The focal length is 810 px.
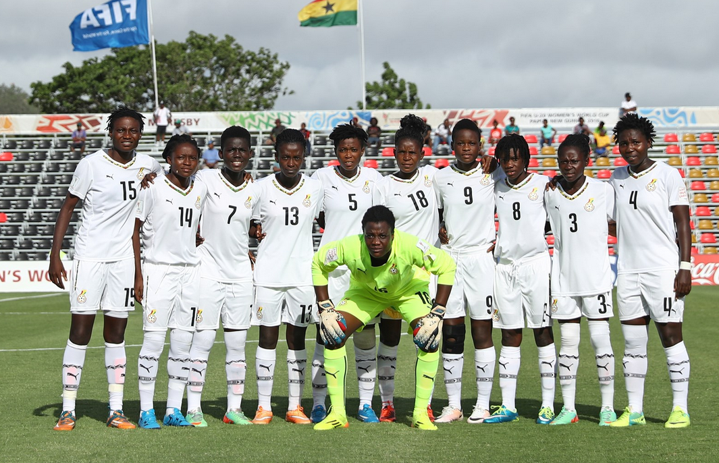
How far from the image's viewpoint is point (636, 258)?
6.64 m

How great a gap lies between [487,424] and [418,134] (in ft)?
8.29

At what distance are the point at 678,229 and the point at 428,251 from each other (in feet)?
6.82

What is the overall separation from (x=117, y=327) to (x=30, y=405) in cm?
161

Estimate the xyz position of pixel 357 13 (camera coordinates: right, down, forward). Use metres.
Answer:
(-0.08, -8.54, 31.61)

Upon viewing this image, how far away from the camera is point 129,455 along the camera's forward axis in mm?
5512

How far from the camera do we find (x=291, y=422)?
6.77 meters

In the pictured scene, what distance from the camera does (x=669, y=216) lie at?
6637mm

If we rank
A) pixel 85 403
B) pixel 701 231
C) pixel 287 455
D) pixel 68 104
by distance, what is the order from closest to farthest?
pixel 287 455
pixel 85 403
pixel 701 231
pixel 68 104

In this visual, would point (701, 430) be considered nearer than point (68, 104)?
Yes

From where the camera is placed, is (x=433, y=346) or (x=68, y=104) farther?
(x=68, y=104)

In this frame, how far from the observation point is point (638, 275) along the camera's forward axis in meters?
6.63

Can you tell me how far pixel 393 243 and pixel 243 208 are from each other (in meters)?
1.32

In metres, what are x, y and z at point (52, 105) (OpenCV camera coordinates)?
(-20.30, -8.32, 53.44)

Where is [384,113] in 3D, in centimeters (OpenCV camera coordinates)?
(91, -429, 2948)

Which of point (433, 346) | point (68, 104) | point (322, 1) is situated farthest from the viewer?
point (68, 104)

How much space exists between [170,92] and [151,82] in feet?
11.0

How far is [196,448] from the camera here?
5727 millimetres

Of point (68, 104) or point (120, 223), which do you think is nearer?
point (120, 223)

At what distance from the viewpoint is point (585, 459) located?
5406mm

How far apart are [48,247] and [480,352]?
22328mm

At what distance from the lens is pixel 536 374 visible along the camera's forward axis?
9.50 m

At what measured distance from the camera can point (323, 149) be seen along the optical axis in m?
30.4
